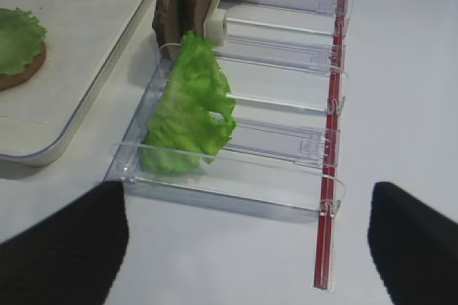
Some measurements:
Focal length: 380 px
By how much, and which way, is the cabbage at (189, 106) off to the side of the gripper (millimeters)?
left: 46 millimetres

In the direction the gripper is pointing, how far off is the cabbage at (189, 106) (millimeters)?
176 millimetres

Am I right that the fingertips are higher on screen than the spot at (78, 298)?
yes

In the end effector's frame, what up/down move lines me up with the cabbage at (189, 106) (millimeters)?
down: 21 millimetres

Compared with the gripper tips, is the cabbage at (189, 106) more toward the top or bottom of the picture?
top

